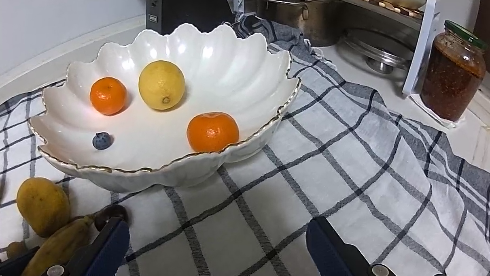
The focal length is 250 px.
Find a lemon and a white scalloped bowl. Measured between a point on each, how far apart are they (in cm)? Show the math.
Lemon: pixel (160, 84), depth ≈ 26.1 cm
White scalloped bowl: pixel (234, 76), depth ≈ 31.9 cm
Offset across the image ≈ 8.8 cm
Depth offset = 31.9 − 26.1 = 5.8 cm
Straight-line distance = √(offset across the image² + depth offset²) = √(8.8² + 5.8²) = 10.5 cm
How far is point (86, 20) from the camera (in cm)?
40.5
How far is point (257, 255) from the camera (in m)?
0.17
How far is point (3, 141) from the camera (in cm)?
29.4
